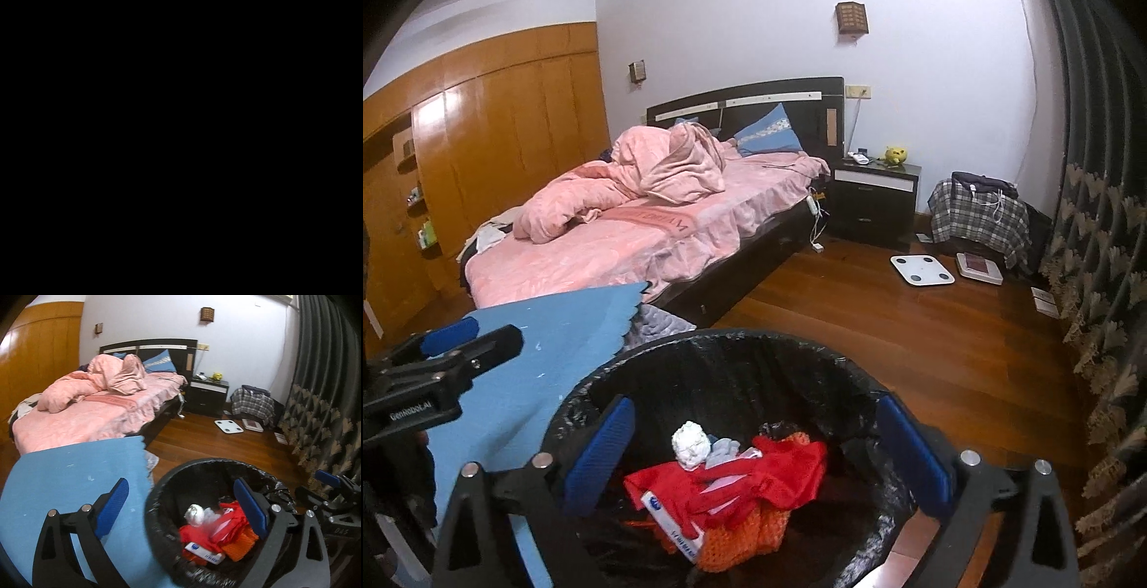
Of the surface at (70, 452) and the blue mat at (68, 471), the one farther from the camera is the surface at (70, 452).
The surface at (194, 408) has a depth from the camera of 72.8 inches.
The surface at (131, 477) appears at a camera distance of 12.3 inches.
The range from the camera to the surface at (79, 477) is 11.1 inches.
